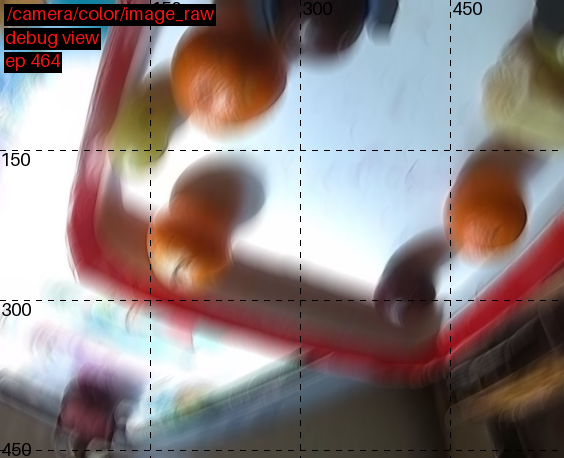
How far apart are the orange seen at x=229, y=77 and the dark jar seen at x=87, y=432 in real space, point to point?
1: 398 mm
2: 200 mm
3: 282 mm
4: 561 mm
1: 398 mm
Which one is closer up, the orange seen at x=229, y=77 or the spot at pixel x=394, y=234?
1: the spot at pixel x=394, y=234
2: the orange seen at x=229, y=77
2: the orange seen at x=229, y=77
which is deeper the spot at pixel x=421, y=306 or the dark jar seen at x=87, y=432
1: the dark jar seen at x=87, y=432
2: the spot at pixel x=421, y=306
1: the dark jar seen at x=87, y=432
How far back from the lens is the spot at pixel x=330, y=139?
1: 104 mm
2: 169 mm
2: 169 mm
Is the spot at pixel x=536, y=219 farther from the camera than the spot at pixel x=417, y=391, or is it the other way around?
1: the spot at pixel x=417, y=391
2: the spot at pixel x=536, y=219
1: the spot at pixel x=417, y=391
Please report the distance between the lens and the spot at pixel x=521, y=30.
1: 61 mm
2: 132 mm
2: 132 mm
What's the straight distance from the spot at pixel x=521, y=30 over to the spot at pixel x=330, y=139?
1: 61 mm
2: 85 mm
2: 85 mm
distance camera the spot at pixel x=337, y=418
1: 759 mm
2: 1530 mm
2: 1530 mm
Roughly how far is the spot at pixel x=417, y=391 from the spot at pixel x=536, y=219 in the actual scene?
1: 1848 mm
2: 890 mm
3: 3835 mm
1: 1848 mm
